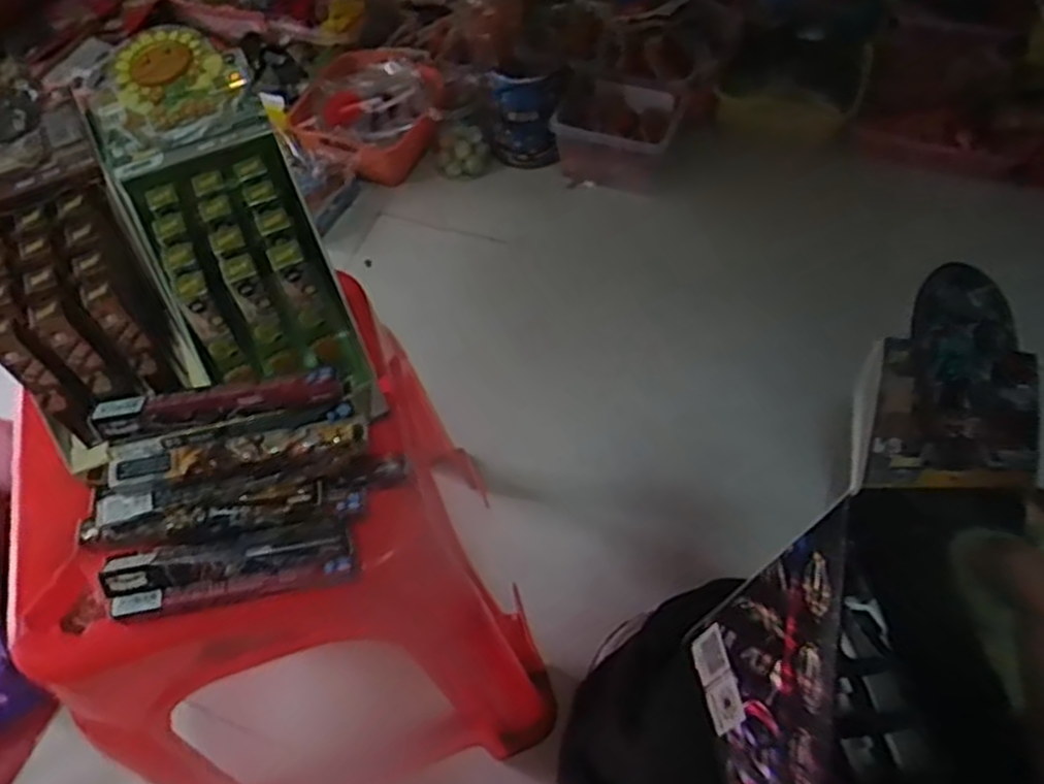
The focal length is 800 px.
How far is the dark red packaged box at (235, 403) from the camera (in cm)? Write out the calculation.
Opposite edges: (90, 424), (346, 384)
Actual span ≈ 16.5 cm
Apparent span = √((346 − 90)² + (424 − 384)²) = 259 px
Distance from the camera = focal length × actual span / apparent span = 800 × 16.5 / 259 = 51.0 cm
